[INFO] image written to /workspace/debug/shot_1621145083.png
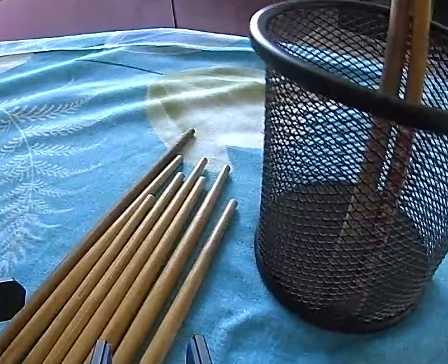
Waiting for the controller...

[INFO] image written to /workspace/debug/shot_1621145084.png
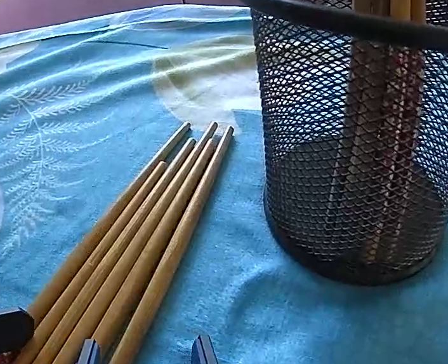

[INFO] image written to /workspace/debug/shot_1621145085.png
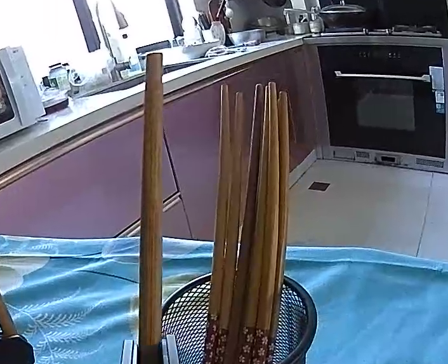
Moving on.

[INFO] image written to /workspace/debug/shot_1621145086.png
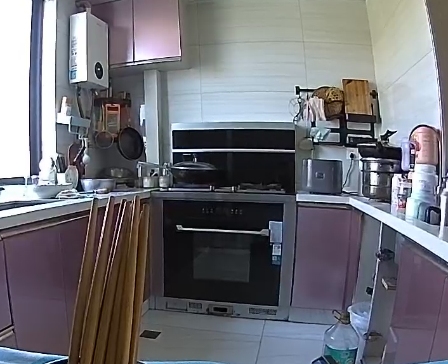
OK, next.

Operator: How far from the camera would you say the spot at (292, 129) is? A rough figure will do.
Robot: From where the picture was taken, the spot at (292, 129) is about 108 inches away.
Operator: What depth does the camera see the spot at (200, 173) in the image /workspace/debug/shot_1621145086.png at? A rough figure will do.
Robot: Relative to the camera, the spot at (200, 173) in the image /workspace/debug/shot_1621145086.png sits at a depth of 102 inches.
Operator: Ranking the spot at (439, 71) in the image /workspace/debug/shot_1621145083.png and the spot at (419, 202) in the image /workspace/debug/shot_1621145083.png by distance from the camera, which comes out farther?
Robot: Of the spot at (439, 71) in the image /workspace/debug/shot_1621145083.png and the spot at (419, 202) in the image /workspace/debug/shot_1621145083.png, the one with the larger depth is the spot at (439, 71) in the image /workspace/debug/shot_1621145083.png.
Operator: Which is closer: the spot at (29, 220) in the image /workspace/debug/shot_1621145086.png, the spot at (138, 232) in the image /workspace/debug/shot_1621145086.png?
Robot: Checking the spot at (29, 220) in the image /workspace/debug/shot_1621145086.png against the spot at (138, 232) in the image /workspace/debug/shot_1621145086.png, the one with less depth is the spot at (138, 232) in the image /workspace/debug/shot_1621145086.png.
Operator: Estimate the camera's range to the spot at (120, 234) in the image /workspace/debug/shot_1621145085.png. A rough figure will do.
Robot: The distance between the lens and the spot at (120, 234) in the image /workspace/debug/shot_1621145085.png is 44 inches.
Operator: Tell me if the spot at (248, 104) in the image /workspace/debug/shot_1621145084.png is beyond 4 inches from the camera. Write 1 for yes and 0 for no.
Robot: 1
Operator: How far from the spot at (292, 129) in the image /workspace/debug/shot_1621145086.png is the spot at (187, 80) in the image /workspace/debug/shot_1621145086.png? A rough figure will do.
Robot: The distance from the spot at (187, 80) in the image /workspace/debug/shot_1621145086.png to the spot at (292, 129) in the image /workspace/debug/shot_1621145086.png is 35 inches.
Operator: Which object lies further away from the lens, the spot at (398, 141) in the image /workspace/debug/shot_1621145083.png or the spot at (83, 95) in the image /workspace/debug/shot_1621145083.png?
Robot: As for the spot at (398, 141) in the image /workspace/debug/shot_1621145083.png and the spot at (83, 95) in the image /workspace/debug/shot_1621145083.png, the farther away is the spot at (83, 95) in the image /workspace/debug/shot_1621145083.png.
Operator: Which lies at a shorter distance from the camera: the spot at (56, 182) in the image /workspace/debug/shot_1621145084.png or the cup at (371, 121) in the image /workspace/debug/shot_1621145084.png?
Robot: Between the cup at (371, 121) in the image /workspace/debug/shot_1621145084.png and the spot at (56, 182) in the image /workspace/debug/shot_1621145084.png, the nearer to the camera turns out to be the cup at (371, 121) in the image /workspace/debug/shot_1621145084.png.
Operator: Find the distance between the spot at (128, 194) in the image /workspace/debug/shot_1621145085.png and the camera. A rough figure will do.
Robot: By my estimate, the spot at (128, 194) in the image /workspace/debug/shot_1621145085.png is 45 inches from the camera.
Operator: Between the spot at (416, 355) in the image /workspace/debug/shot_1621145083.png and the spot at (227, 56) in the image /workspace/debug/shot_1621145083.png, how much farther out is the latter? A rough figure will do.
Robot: Along the optical axis, the spot at (227, 56) in the image /workspace/debug/shot_1621145083.png is offset behind the spot at (416, 355) in the image /workspace/debug/shot_1621145083.png by 7 inches.
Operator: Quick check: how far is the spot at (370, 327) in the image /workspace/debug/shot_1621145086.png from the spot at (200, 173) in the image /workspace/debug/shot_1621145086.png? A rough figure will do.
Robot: The straight-line distance between the spot at (370, 327) in the image /workspace/debug/shot_1621145086.png and the spot at (200, 173) in the image /workspace/debug/shot_1621145086.png is 58 inches.
